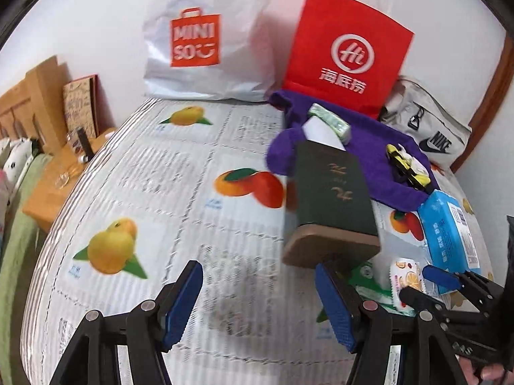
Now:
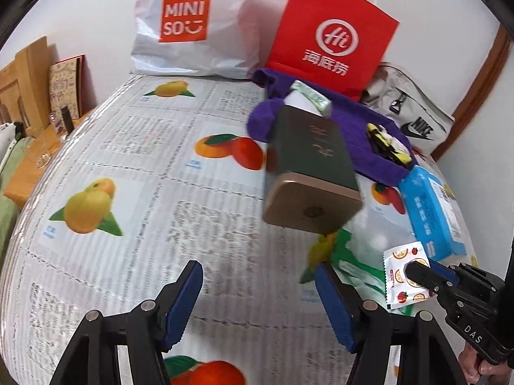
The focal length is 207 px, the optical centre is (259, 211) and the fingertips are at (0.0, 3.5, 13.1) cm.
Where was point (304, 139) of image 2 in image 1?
[324, 182]
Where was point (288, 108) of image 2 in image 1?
[307, 144]
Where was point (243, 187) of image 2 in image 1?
[263, 227]
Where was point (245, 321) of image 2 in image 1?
[264, 358]
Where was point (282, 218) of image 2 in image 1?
[301, 261]
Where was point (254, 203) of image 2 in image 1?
[274, 245]
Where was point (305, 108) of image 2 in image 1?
[324, 140]
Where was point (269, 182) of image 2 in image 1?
[289, 221]
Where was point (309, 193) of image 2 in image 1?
[329, 243]
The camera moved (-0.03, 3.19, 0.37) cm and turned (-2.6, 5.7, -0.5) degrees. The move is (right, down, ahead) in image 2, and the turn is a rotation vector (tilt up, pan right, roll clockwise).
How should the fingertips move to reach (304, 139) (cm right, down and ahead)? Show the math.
Match in image 1: (324, 182)
Lens distortion: too large to triangulate
Depth by eye: about 17.9 cm
Right of the camera: about 4.2 cm
Down from the camera: about -6.6 cm
Offset = (right, down, depth) - fingertips = (4.2, -6.6, 17.9) - (0.0, 3.5, 13.1) = (4.2, -10.1, 4.8) cm
Would the fingertips close on that exact spot? no
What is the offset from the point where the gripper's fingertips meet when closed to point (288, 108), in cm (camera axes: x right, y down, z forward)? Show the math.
Match in image 1: (307, 144)
Lens distortion: too large to triangulate
Depth by eye: about 20.7 cm
Right of the camera: about 3.2 cm
Down from the camera: about -11.4 cm
Offset = (right, down, depth) - fingertips = (3.2, -11.4, 20.7) - (0.0, 3.5, 13.1) = (3.2, -14.9, 7.6) cm
Would the fingertips close on that exact spot? no
